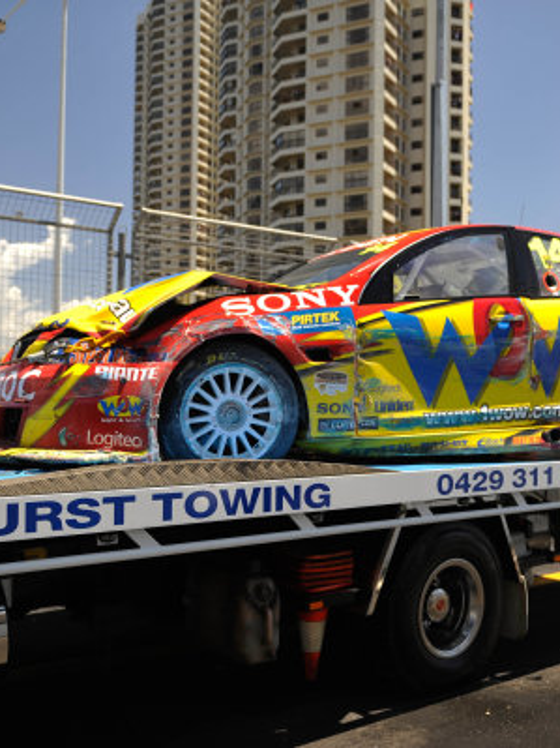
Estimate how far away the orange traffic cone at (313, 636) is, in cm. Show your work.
Endpoints: (318, 600), (307, 680)
True size ≈ 36.7 cm
Apparent size = √((318 - 307)² + (680 - 600)²) = 81 px
Focal length ≈ 770 px
Distance from the camera = focal length × true size / apparent size = 770 × 36.7 / 81 = 348.9 cm
